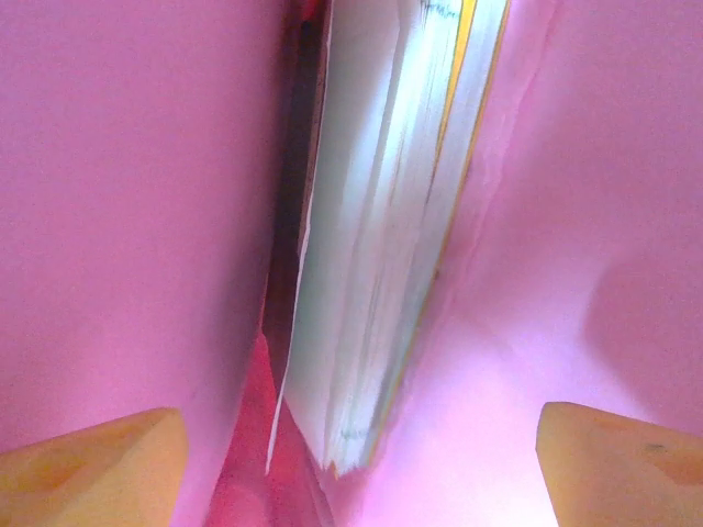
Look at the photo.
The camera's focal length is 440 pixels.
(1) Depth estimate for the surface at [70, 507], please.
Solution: 6 centimeters
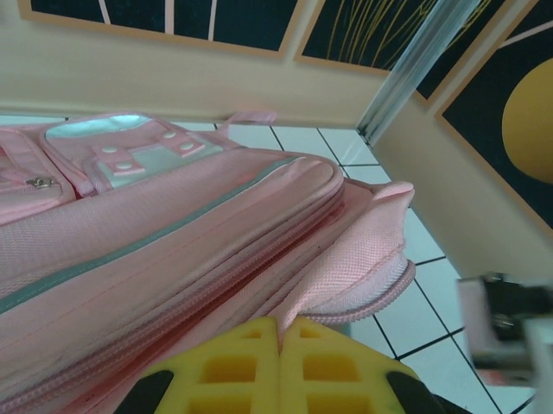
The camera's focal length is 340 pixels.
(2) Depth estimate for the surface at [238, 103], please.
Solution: 56 centimeters
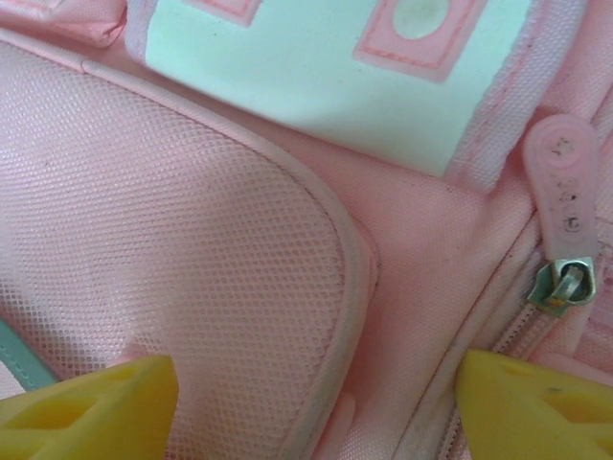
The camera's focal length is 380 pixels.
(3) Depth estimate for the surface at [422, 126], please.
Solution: 9 centimeters
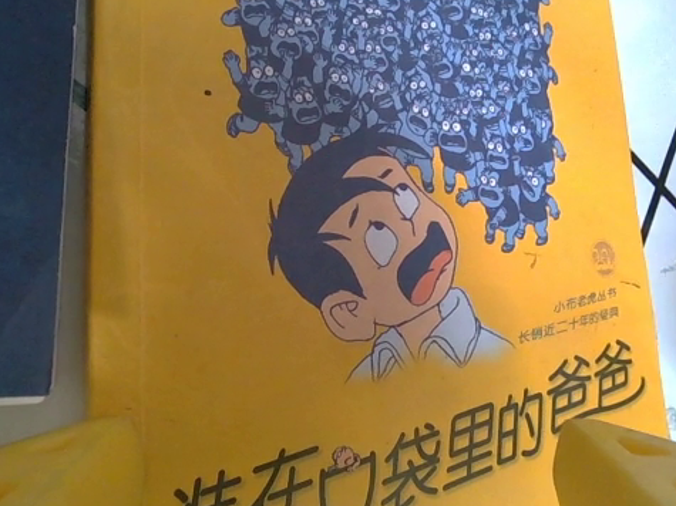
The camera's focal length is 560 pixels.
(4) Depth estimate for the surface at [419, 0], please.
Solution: 13 centimeters
